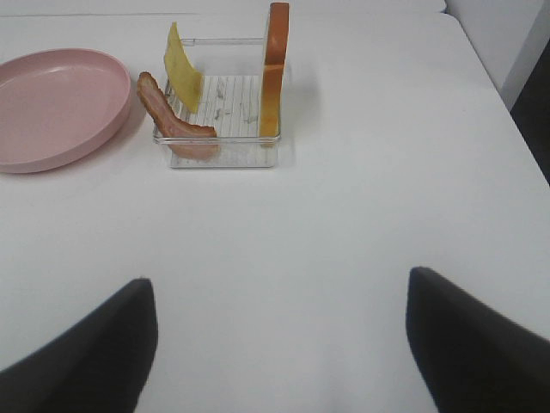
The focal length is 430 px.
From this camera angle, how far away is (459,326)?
9.1 centimetres

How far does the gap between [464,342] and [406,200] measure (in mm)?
365

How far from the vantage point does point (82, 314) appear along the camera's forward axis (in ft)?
1.200

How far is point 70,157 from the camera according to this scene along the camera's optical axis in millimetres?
461

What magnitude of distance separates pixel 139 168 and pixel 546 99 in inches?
20.46

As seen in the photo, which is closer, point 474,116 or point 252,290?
point 252,290

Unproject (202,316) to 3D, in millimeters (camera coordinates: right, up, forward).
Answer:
(-61, -106, 363)

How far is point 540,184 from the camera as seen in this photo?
0.452 m

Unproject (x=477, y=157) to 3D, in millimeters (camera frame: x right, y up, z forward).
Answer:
(224, 36, 479)

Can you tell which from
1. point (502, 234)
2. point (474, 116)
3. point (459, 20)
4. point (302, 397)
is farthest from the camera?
point (459, 20)

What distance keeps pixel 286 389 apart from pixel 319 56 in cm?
44.6

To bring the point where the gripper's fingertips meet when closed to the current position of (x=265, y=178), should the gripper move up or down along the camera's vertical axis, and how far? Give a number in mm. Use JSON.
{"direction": "up", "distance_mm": 44}

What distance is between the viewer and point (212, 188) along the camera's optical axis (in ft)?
1.495

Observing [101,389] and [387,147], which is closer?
[101,389]

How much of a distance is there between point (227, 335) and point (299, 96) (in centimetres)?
32.1

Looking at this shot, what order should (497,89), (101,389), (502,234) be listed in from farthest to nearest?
(497,89) → (502,234) → (101,389)

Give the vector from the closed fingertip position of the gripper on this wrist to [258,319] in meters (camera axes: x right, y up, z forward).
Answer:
(-0.014, -0.077, 0.240)

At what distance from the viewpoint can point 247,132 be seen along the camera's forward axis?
512mm

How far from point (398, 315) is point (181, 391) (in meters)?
0.183

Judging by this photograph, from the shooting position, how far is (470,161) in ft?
1.558

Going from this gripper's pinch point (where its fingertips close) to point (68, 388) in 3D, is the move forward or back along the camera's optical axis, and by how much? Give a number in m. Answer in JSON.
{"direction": "back", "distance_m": 0.048}

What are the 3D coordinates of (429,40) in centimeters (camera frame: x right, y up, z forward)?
(22.5, 21.8, 63.2)

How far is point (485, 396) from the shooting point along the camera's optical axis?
82mm

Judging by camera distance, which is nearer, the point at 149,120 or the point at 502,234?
the point at 502,234

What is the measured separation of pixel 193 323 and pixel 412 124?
13.32 inches

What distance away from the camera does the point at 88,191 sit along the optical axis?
0.454 meters

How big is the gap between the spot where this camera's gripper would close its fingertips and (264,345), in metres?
0.244
